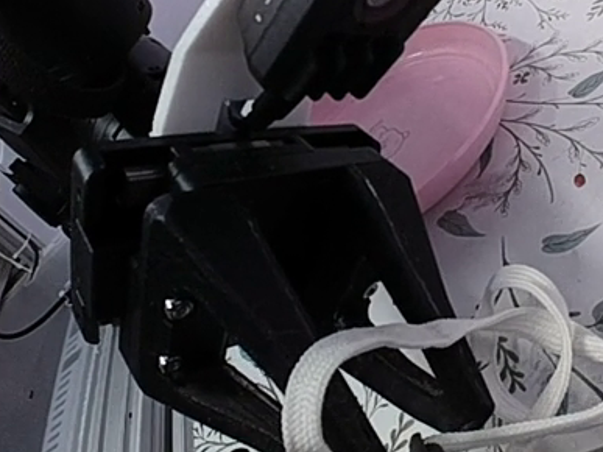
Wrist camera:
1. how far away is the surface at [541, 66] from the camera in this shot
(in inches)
Looks like 11.3in.
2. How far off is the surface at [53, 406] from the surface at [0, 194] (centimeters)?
43.9cm
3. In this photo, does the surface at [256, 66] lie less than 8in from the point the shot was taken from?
Yes
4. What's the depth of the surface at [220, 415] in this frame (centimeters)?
Maybe 12.8cm.
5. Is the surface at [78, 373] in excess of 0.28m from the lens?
Yes
